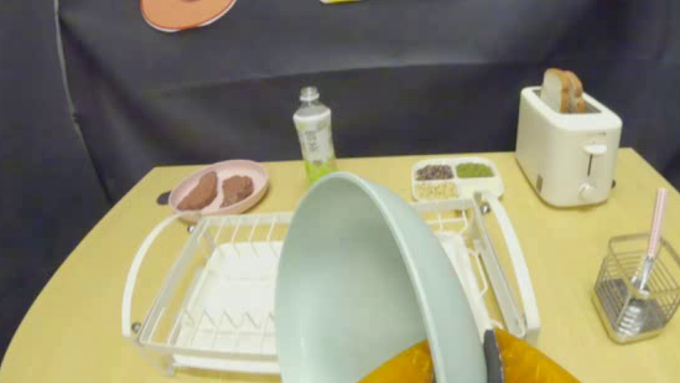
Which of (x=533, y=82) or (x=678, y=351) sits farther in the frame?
(x=533, y=82)

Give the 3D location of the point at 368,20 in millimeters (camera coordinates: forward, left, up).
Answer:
(755, -37, 400)

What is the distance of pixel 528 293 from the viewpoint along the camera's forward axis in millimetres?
314

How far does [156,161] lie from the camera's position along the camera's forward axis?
100.1 centimetres

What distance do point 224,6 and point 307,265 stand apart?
77.4 centimetres

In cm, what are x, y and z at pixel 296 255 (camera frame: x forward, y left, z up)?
(25.3, 2.9, -4.6)

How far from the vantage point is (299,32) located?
2.589 feet

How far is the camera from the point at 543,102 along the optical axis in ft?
1.98

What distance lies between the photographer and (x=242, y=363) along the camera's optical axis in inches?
14.08

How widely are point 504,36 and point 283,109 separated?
1.685 feet

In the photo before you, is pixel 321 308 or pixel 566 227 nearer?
pixel 321 308

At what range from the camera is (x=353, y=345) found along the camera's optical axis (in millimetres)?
222

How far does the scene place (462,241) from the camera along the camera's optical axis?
523mm

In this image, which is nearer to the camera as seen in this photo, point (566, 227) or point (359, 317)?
point (359, 317)

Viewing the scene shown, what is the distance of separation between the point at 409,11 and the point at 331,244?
683mm

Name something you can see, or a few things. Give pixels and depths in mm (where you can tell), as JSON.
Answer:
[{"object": "small bottle", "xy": [313, 135], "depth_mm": 642}, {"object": "small wire basket", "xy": [637, 301]}, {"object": "pale green plate", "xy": [361, 300], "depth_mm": 226}, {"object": "white dish rack", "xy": [211, 306], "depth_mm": 483}, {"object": "divided snack tray", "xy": [457, 177], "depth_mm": 683}, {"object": "white toaster", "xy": [569, 148], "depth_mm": 506}]

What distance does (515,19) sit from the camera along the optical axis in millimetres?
694

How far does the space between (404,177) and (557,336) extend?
463 mm
